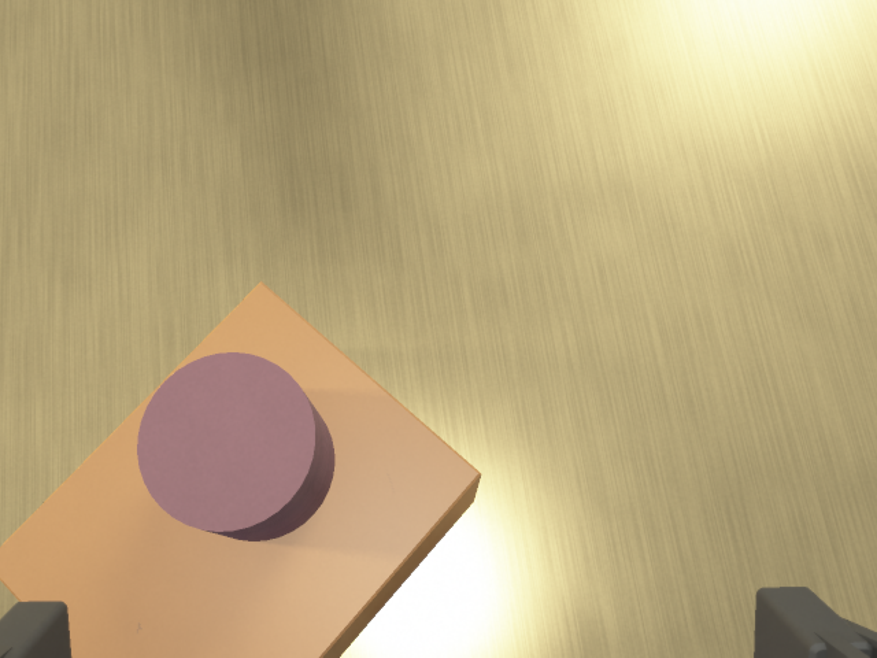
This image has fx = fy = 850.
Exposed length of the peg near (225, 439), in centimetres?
~3 cm
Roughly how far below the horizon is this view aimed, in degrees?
~73°
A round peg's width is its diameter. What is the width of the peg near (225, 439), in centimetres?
~3 cm
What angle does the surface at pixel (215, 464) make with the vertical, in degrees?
~90°
